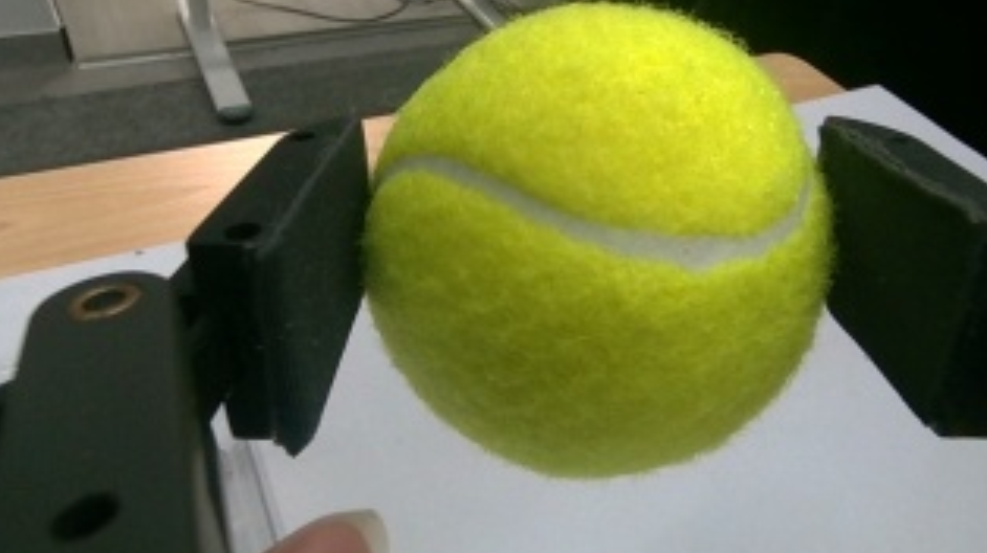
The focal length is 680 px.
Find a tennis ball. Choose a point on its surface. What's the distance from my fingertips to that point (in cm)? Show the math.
Where the fingertips would meet: pixel (577, 194), depth ≈ 10.8 cm
Tennis ball: pixel (595, 243), depth ≈ 6.5 cm
Ahead = object depth − fingertip depth = 6.5 − 10.8 = -4.3 cm
Right of the fingertips ≈ 0.0 cm
Down from the fingertips ≈ 0.7 cm
Distance = √(ahead² + right² + down²) = √((-4.3)² + 0.0² + 0.7²) = 4.4 cm
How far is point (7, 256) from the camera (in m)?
0.33
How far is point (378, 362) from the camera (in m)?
0.30
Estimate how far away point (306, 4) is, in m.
1.98
